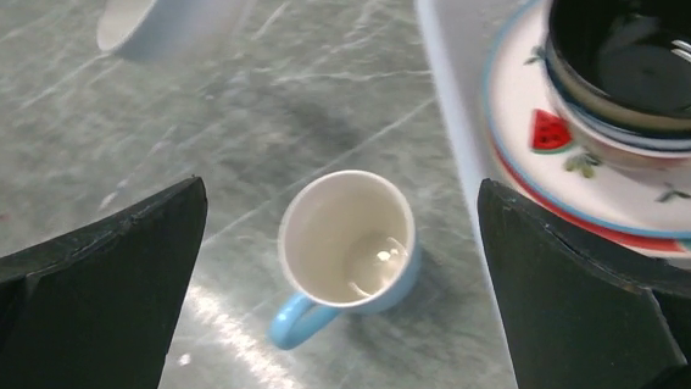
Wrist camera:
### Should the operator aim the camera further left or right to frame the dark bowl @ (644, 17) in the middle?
right

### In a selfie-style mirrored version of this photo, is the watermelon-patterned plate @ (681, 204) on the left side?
yes

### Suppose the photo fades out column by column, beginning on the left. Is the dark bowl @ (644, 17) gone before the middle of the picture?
no

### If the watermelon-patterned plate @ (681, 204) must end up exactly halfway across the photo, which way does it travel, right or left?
left

